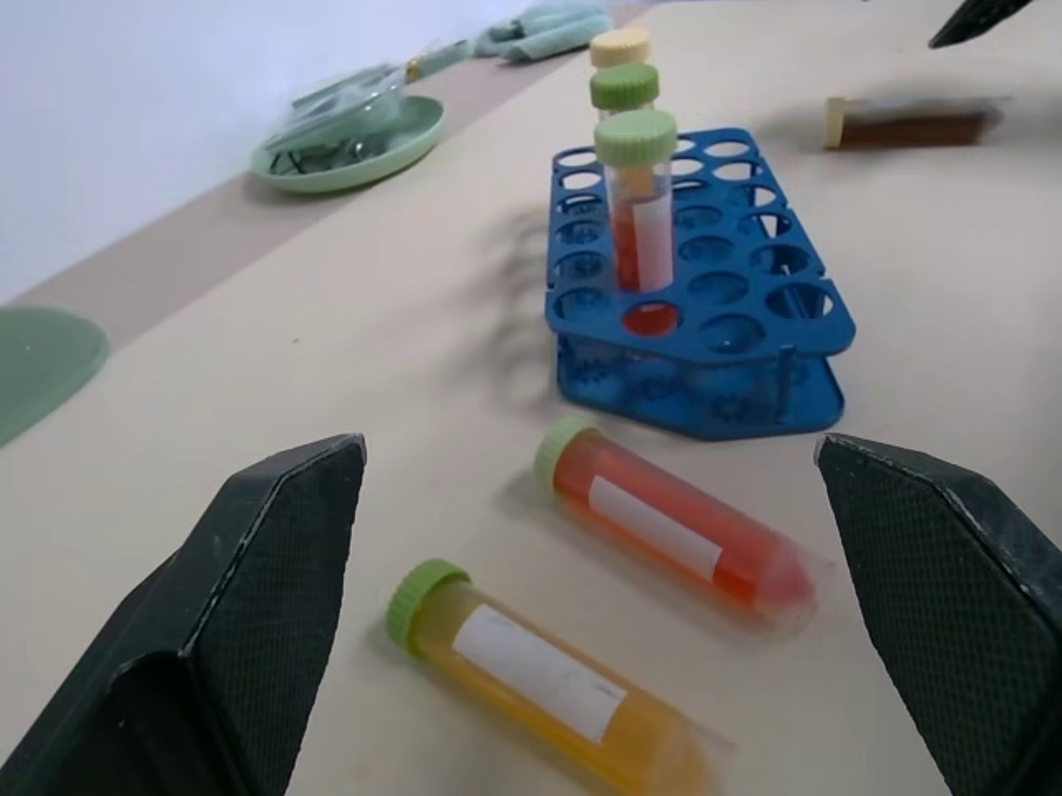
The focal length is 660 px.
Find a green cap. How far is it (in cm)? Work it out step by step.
Position in the image: (433, 572)
Opposite edges: (393, 639), (448, 563)
Apparent span = √((448 - 393)² + (639 - 563)²) = 94 px
Real span ≈ 3.1 cm
Distance from the camera = focal length × real span / apparent span = 660 × 3.1 / 94 = 21.8 cm
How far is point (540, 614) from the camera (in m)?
0.233
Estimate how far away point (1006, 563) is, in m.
0.063
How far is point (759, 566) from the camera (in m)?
0.212
